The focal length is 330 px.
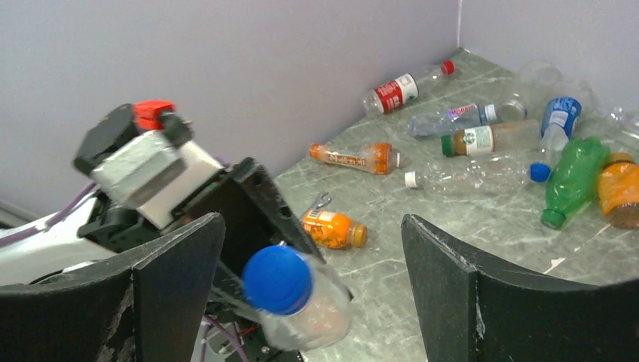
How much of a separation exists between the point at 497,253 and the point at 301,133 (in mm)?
485

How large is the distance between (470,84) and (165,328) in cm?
81.8

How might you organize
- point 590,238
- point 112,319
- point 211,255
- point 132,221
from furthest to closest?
1. point 590,238
2. point 132,221
3. point 211,255
4. point 112,319

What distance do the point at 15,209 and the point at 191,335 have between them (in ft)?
2.257

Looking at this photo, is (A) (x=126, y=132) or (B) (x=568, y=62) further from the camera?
(B) (x=568, y=62)

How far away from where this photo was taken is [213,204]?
0.751 feet

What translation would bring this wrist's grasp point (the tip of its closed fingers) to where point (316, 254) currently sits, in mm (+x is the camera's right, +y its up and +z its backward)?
(-1, -38, -98)

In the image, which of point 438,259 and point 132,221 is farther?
point 132,221

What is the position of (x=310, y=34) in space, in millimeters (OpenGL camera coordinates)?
(-31, 289, -650)

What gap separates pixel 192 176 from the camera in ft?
0.744

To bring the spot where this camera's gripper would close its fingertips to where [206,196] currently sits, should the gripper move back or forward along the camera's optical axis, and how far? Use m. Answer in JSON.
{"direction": "forward", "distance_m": 0.075}

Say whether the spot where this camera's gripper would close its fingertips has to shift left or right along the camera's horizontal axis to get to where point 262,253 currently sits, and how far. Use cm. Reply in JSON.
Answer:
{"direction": "left", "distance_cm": 2.4}

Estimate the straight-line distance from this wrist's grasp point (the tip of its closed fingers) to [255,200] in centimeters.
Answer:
9.5

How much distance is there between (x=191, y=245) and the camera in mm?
112

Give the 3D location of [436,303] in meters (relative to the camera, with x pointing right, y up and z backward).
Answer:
(0.035, -0.039, -0.102)

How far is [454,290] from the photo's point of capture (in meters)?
0.088

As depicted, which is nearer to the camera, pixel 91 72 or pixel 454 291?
pixel 454 291

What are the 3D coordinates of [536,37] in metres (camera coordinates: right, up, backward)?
(0.427, 0.287, -0.653)

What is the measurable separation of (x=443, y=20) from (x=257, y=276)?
83.8cm

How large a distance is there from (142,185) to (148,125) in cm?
4.3

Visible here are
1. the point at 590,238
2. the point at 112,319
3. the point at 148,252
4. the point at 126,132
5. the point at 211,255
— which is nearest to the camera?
the point at 112,319

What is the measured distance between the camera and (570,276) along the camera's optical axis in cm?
48.0

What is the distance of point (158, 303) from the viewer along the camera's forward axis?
9.0cm

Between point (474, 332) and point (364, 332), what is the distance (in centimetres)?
50.5

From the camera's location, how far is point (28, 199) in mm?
583

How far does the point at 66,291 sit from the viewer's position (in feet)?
0.195

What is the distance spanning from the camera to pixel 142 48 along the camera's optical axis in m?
0.529
